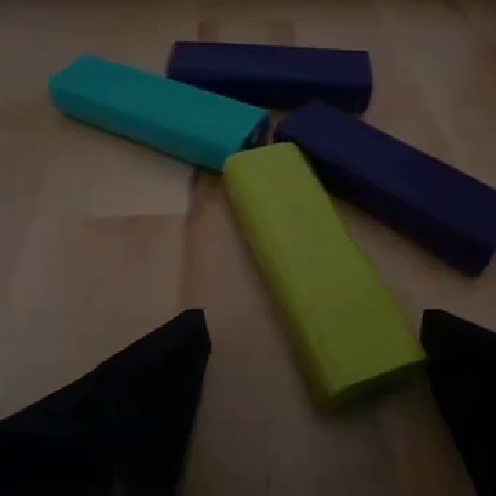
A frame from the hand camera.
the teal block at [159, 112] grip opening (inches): 0.9
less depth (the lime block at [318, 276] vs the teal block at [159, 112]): lime block
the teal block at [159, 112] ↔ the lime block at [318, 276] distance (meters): 0.079
